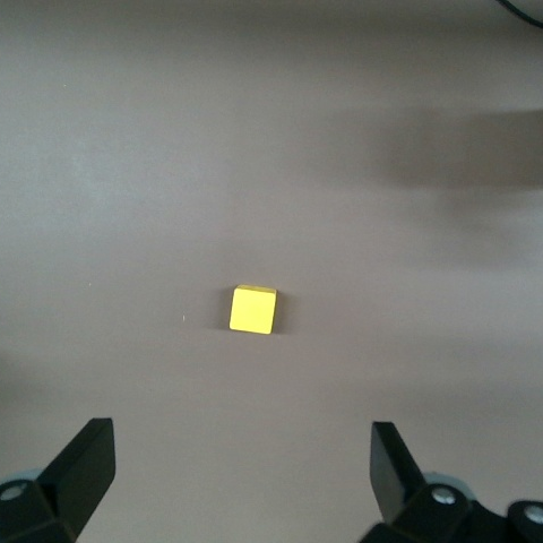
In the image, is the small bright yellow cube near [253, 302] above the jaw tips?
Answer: yes
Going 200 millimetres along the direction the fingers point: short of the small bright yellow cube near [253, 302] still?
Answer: yes
